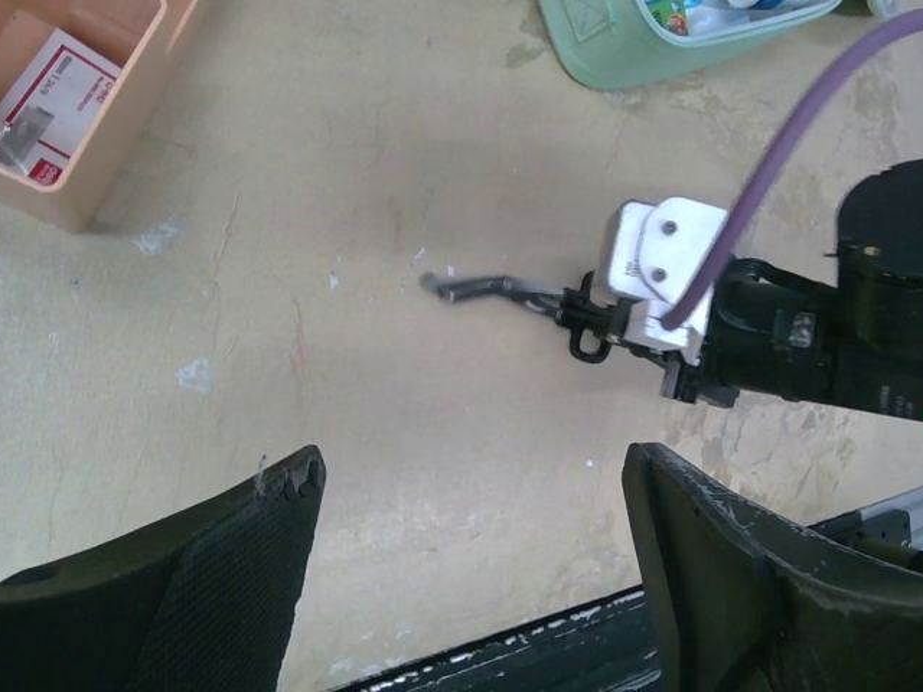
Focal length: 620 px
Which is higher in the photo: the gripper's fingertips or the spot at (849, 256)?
the spot at (849, 256)
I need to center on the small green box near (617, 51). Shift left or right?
right
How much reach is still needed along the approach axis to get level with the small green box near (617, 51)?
313 millimeters
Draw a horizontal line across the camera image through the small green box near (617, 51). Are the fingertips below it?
yes
